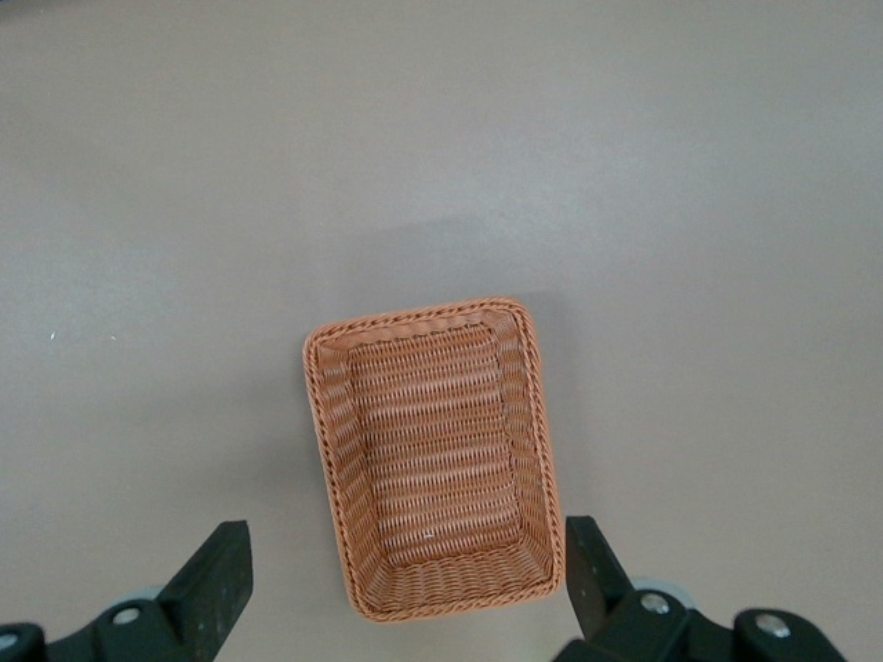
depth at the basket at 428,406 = 24.4 in
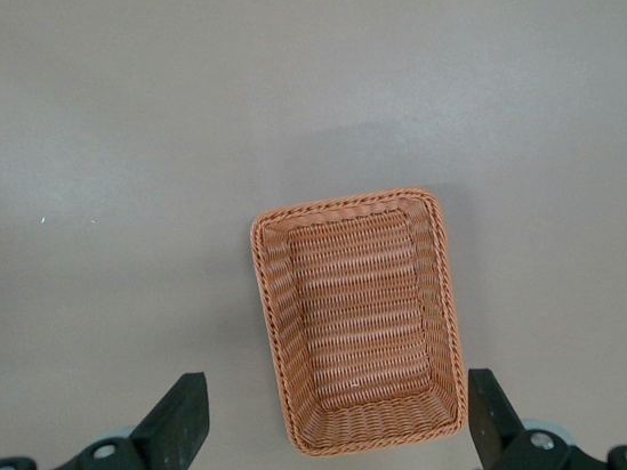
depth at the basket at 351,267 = 24.4 in
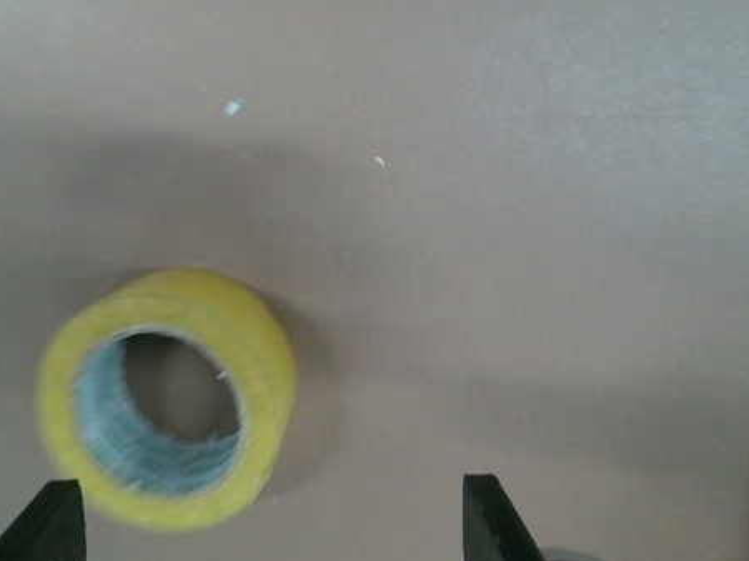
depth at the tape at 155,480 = 11.3 in
